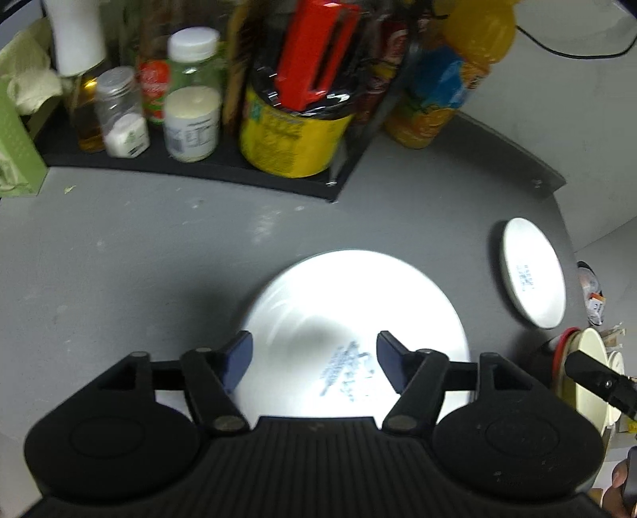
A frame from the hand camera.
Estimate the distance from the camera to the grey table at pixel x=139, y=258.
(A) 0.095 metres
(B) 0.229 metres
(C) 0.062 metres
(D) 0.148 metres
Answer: (B) 0.229 metres
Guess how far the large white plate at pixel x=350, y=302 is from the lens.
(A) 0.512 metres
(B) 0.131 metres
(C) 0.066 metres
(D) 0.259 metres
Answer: (D) 0.259 metres
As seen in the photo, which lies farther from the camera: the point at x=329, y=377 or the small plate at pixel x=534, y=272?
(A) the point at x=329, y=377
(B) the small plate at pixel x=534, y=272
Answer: (B) the small plate at pixel x=534, y=272
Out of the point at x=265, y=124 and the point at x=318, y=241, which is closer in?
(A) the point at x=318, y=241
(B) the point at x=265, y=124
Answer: (B) the point at x=265, y=124
